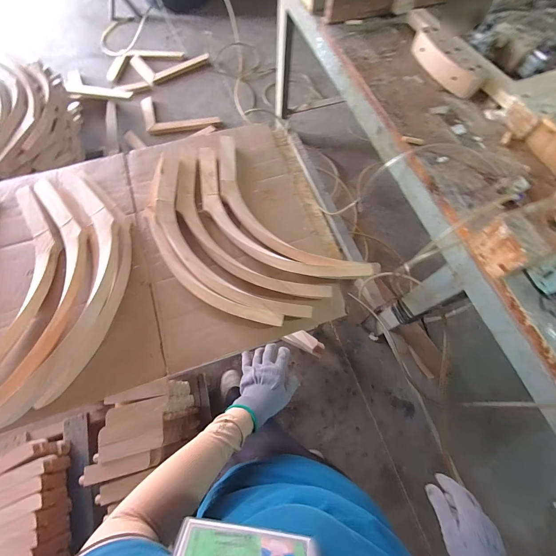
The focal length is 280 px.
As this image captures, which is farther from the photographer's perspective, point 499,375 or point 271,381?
point 499,375

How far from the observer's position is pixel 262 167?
922 millimetres

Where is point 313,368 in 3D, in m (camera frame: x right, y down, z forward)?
(0.161, 0.411, 1.296)

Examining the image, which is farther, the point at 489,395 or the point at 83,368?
the point at 489,395

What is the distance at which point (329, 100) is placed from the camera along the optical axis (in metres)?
1.93

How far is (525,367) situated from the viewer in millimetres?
635

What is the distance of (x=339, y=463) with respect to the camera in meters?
1.19

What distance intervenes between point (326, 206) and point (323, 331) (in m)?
0.66

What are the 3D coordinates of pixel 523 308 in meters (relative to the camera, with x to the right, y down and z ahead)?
(0.524, 0.066, 0.608)

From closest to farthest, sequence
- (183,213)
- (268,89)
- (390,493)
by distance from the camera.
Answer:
(183,213) → (390,493) → (268,89)

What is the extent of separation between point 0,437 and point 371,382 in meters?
1.53

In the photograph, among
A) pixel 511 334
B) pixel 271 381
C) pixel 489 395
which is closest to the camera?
pixel 271 381

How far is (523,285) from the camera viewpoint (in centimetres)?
62.5

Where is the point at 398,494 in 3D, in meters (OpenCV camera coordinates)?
(0.489, 0.880, 1.156)

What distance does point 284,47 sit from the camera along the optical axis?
144.0 cm

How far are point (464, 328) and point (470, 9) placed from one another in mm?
1295

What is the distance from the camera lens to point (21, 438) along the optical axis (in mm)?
1117

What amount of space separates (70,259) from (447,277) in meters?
1.00

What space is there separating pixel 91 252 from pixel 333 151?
1.66 m

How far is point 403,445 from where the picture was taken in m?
1.22

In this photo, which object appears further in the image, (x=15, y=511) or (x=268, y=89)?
(x=268, y=89)

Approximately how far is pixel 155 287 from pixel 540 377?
0.92 m

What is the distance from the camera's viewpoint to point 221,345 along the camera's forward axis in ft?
2.28
